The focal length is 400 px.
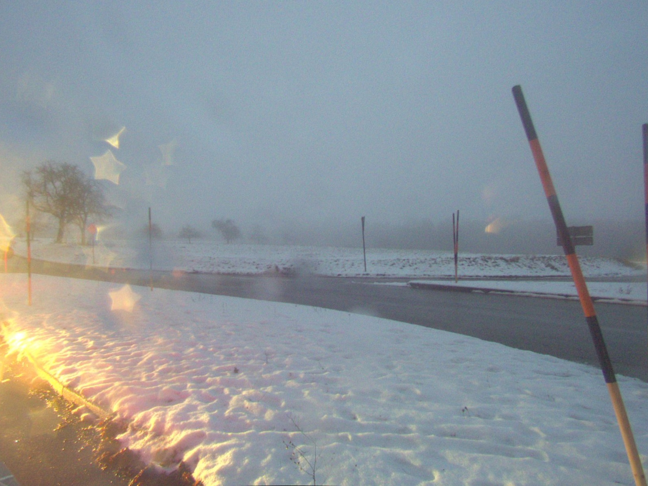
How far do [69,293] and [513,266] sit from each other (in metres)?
25.6

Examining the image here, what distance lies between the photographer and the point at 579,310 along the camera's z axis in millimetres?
9171

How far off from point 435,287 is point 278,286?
199 inches

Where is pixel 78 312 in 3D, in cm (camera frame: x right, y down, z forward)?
(-468, 129, 739)

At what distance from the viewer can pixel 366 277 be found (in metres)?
19.8

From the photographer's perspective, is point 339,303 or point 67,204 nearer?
point 339,303

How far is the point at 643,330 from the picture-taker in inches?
279

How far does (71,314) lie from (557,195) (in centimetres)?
786

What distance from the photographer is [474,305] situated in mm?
9969

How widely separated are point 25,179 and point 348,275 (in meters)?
42.7

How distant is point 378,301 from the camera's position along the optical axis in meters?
10.1

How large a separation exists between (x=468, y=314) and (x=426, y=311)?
0.82 meters

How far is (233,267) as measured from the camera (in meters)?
24.1

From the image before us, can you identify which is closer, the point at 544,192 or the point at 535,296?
the point at 544,192

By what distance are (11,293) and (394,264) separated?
1827 cm

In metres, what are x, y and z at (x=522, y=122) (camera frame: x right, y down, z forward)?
(1.12, -0.66, 2.37)

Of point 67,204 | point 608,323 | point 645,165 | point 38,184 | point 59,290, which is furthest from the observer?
point 38,184

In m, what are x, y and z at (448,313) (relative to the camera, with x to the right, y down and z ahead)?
(2.58, 1.42, 8.62)

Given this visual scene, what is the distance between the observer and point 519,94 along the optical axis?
228 cm

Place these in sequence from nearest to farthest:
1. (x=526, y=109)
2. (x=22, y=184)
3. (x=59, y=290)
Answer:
(x=526, y=109) < (x=59, y=290) < (x=22, y=184)

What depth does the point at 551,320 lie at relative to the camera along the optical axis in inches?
321

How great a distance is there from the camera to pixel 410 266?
77.7 ft
